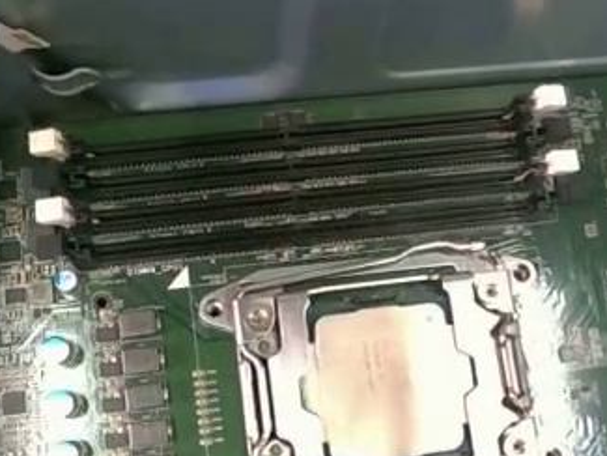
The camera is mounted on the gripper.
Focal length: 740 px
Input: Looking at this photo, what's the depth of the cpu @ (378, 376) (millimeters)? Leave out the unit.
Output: 207
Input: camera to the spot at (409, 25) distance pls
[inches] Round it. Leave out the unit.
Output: 8
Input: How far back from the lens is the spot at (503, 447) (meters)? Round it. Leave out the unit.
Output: 0.21
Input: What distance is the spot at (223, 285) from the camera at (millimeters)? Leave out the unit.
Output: 220
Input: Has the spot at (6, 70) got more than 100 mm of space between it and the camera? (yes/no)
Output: yes
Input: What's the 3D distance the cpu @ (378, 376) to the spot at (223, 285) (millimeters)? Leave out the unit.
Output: 53
